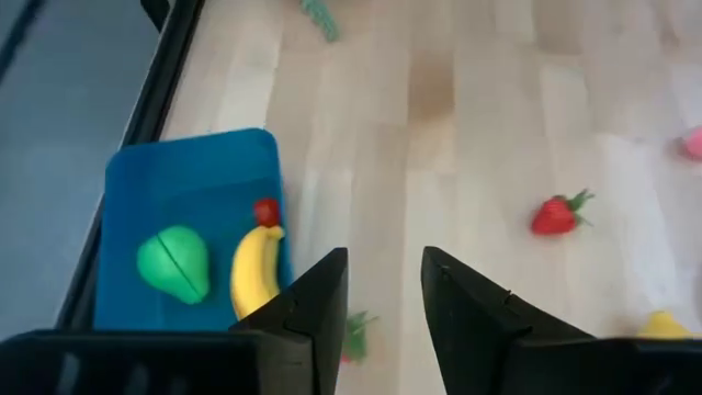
### Splitting the image with a vertical line between the strawberry seen at (556, 219) and the banana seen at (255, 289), is the banana in the left or right part?
left

### Could the gripper sweep through the whole right half of the photo and hit the green pear?
no

### Would telling the robot to swing its gripper leftward in the camera frame send it toward it or away from it, with respect to the banana?
toward it

### From the camera's point of view, which way should the gripper move to get away from the green pear, left or right?
right

### Laying a cloth over one half of the frame, right or left, which half leaves the strawberry seen at (556, 219) uncovered?
left

